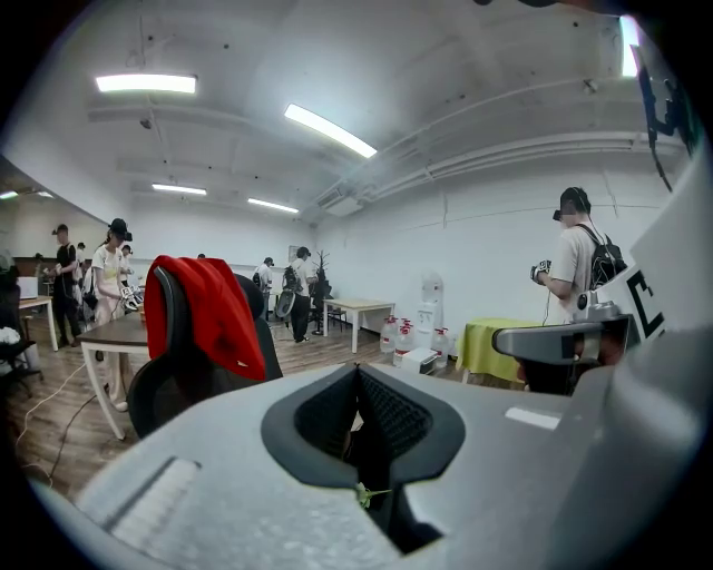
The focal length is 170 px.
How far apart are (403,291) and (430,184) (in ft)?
7.064

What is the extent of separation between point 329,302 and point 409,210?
242.7cm

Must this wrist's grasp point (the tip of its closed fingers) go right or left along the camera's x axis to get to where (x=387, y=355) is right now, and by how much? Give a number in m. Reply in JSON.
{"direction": "right", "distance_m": 0.492}

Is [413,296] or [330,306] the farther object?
[330,306]

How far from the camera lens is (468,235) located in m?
2.310

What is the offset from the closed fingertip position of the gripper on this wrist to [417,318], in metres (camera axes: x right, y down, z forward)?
(0.971, 0.538, 2.463)

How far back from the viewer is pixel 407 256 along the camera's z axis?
317.6 centimetres

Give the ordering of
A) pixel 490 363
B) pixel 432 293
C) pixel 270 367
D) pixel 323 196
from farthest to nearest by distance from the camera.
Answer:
pixel 323 196, pixel 432 293, pixel 490 363, pixel 270 367

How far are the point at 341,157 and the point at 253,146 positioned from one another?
70.24 inches

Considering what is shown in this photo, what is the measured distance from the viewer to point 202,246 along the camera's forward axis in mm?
3772

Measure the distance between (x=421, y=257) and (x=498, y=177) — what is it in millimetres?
1873

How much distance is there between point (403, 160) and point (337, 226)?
2.824m

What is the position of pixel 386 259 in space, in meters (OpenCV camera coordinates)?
(0.645, -0.484, 3.577)

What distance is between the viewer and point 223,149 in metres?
2.299

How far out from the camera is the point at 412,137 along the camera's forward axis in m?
2.261

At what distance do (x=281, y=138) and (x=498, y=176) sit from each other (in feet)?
12.120

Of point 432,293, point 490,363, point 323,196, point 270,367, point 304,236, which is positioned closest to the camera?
point 270,367

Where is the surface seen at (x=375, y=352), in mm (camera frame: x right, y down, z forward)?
(334, 1188, 2700)

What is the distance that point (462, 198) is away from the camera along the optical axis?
2.350 meters

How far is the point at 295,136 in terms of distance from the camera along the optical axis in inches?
91.44

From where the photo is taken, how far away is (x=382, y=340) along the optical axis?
273.3 centimetres

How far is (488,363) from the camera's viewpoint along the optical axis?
1.352 m

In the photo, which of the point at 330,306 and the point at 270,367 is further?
the point at 330,306

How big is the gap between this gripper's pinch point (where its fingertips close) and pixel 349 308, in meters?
2.619

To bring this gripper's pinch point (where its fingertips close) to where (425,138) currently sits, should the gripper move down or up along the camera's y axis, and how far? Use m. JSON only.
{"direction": "up", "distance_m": 2.538}

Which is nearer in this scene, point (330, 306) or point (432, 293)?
point (432, 293)

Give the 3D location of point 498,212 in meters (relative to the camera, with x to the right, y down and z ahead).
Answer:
(2.107, -1.042, 1.937)
